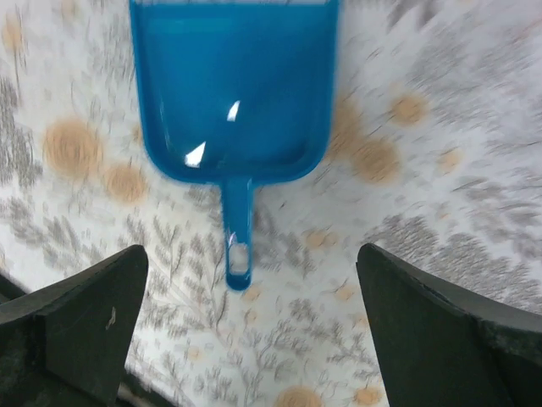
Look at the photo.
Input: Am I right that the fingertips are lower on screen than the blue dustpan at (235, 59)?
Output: yes
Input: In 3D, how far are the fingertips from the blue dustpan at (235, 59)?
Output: 14.2 cm
